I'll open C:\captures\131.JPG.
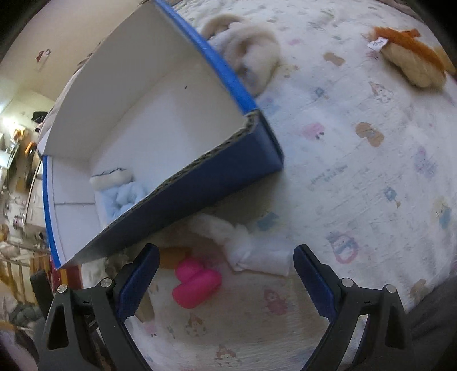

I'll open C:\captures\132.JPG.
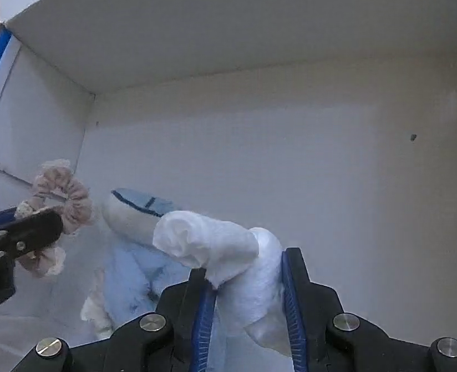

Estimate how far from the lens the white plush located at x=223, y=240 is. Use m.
0.107m
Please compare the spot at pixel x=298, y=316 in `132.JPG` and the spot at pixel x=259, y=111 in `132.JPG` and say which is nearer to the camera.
the spot at pixel x=298, y=316 in `132.JPG`
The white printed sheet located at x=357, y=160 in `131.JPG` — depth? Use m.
0.116m
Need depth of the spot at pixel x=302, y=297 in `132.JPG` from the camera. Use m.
0.088m
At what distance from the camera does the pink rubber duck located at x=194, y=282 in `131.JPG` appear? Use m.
0.131m
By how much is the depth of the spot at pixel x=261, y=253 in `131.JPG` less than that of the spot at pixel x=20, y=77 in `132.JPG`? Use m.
0.098m
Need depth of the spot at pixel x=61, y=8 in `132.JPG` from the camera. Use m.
0.194m
